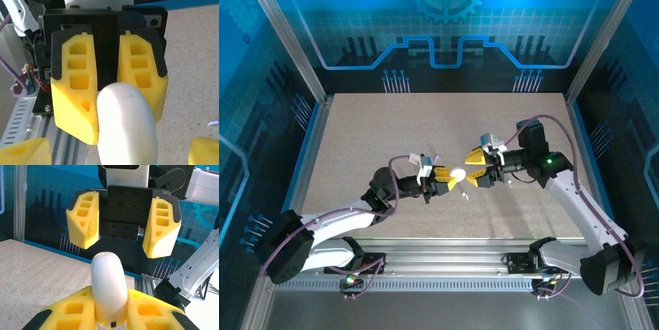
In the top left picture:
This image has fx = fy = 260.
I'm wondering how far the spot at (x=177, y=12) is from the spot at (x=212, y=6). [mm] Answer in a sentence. The direct distance between the spot at (x=212, y=6) and the spot at (x=177, y=12) works out to 95 millimetres.
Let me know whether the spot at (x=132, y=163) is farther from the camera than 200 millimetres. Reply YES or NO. NO
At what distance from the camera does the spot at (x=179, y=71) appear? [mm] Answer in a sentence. The spot at (x=179, y=71) is at a depth of 531 millimetres.
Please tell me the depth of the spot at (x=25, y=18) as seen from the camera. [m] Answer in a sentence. In this image, the depth of the spot at (x=25, y=18) is roughly 0.437 metres.
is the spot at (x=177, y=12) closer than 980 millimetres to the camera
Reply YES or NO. YES
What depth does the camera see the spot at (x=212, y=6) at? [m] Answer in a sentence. In camera coordinates, the spot at (x=212, y=6) has a depth of 0.680 metres.
